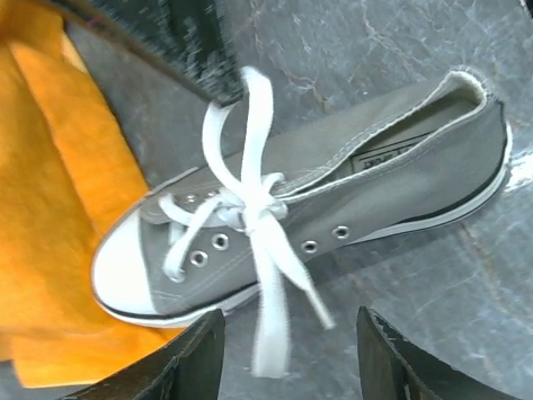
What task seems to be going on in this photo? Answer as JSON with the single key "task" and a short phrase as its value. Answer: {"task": "tying a shoelace"}
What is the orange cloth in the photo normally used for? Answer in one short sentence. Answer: A cloth like this is normally used for wiping or drying things.
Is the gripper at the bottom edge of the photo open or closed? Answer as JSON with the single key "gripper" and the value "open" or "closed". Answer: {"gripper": "open"}
